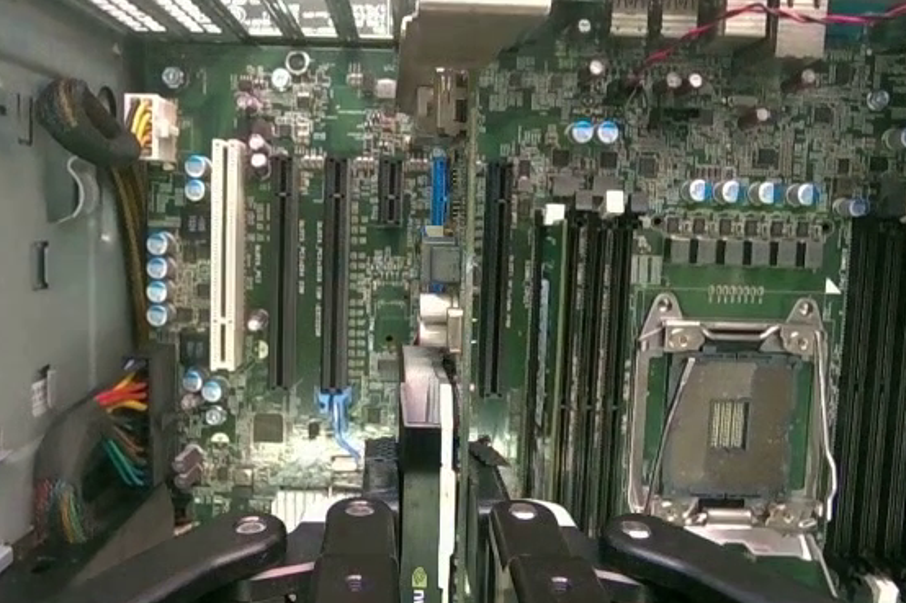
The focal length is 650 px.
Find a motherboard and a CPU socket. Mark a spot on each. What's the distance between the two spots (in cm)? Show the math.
Motherboard: at (632, 244), depth ≈ 25.0 cm
CPU socket: at (730, 435), depth ≈ 25.4 cm
Offset in the image plane ≈ 8.6 cm
Depth offset = 25.4 - 25.0 = 0.4 cm
Total distance = √(offset in the image plane² + depth offset²) = √(8.6² + 0.4²) = 8.6 cm
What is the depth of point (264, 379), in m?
0.25
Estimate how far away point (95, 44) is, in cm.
22.0
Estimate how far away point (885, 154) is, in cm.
24.7
